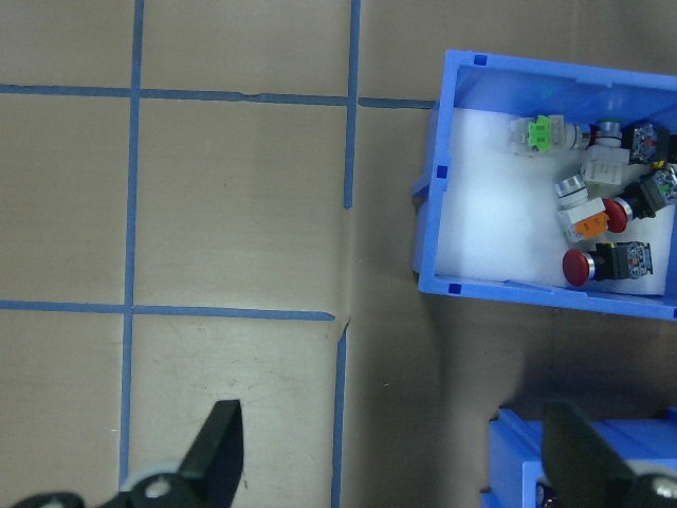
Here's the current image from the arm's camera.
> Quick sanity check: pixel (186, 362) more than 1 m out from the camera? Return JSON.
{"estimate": false}
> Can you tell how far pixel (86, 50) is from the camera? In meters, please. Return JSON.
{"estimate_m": 0.533}
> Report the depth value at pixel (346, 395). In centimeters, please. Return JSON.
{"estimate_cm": 54.2}
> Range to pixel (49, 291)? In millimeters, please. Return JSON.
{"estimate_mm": 541}
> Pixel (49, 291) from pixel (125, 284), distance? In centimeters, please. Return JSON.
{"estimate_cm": 8.5}
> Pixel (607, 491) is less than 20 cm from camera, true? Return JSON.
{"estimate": true}
